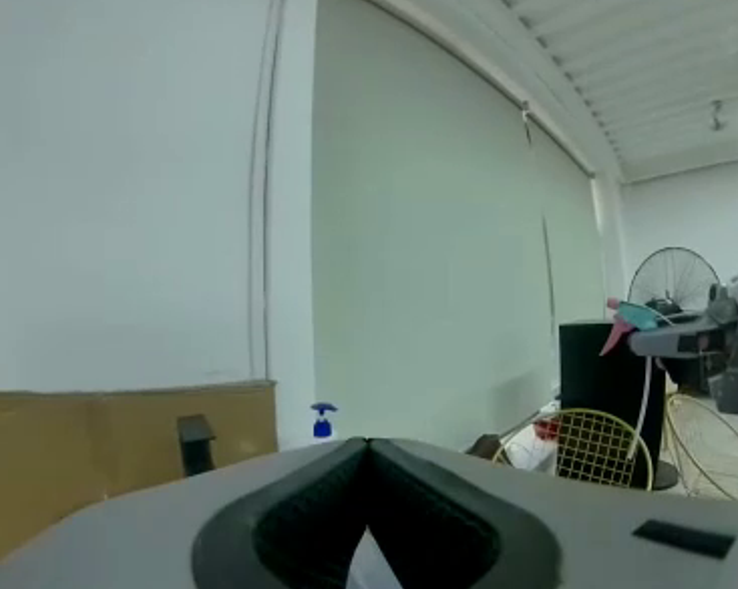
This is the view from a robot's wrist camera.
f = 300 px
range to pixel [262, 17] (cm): 62
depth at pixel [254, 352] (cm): 58
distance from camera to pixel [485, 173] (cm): 149
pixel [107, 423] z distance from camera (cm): 39
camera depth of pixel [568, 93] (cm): 201
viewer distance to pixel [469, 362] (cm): 129
